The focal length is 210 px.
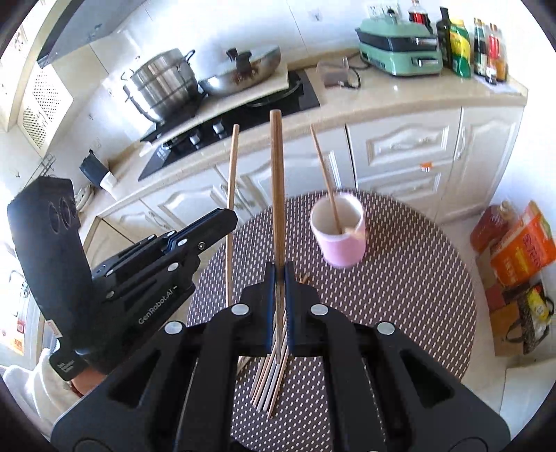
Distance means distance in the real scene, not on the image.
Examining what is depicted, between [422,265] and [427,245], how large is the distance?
4.0 centimetres

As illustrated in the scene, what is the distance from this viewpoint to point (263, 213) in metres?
0.503

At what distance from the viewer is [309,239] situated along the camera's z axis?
0.419 m

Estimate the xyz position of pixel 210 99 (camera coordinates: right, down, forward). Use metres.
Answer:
(-0.266, -0.443, 0.714)

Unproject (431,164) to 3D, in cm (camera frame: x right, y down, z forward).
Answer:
(52.5, -17.3, 59.6)

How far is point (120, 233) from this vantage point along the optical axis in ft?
3.165

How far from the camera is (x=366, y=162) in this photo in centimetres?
61.6

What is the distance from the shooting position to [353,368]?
0.048 m

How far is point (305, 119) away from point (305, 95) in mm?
153

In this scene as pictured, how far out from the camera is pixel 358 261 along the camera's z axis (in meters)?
0.351

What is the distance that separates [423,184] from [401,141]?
0.801ft

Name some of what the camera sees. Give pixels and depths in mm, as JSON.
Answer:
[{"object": "round dotted counter", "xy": [400, 278], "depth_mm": 308}, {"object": "darker chopstick", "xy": [277, 181], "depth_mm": 119}, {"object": "pink cup", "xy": [342, 240], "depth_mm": 282}]

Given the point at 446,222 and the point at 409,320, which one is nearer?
the point at 409,320

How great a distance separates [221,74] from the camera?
1.772 feet

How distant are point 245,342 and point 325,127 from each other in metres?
0.542

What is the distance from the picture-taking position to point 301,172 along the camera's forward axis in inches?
25.90

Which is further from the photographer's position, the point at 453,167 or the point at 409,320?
the point at 453,167

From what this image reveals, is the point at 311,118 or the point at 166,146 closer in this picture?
the point at 311,118
